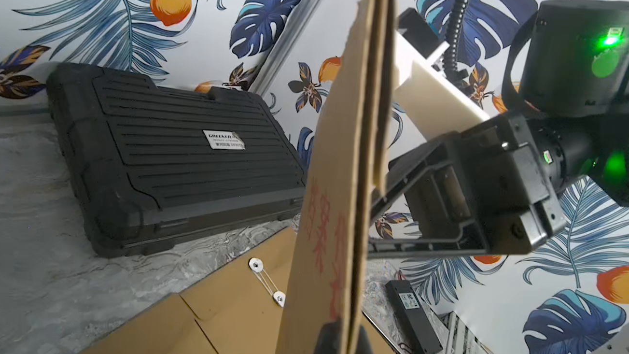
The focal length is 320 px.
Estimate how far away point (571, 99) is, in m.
0.20
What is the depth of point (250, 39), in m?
0.78
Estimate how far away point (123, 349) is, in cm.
34.5
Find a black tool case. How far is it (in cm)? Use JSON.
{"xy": [184, 164], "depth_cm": 46.4}
